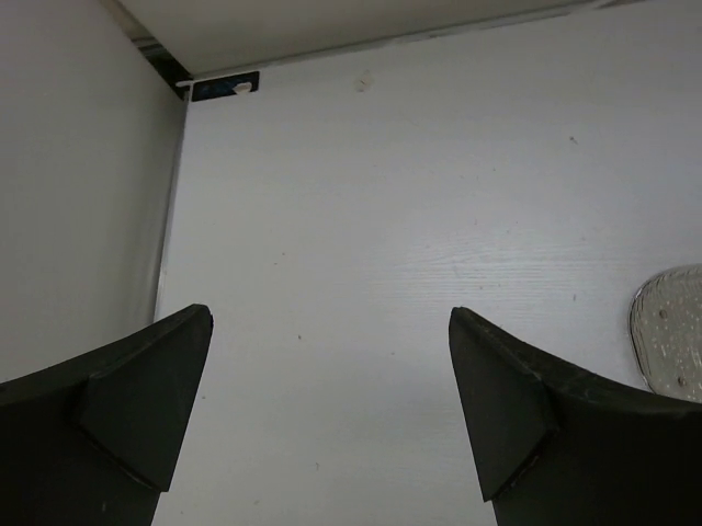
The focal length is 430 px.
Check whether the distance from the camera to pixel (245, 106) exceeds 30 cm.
Yep.
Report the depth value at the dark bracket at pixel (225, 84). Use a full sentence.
From the viewpoint of this photo, the dark bracket at pixel (225, 84) is 62.6 cm away.
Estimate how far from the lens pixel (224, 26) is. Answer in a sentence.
The distance between the camera and pixel (224, 26) comes out to 57.6 cm.
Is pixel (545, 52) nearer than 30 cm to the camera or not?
Nope.
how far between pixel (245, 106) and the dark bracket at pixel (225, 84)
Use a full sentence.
The segment joining pixel (245, 106) and the dark bracket at pixel (225, 84) has a length of 5.7 cm.
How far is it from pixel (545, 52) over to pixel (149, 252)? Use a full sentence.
Measured in 3D, the distance from pixel (545, 52) to pixel (149, 252) is 57.2 cm.
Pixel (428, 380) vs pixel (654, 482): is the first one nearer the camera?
Nope.
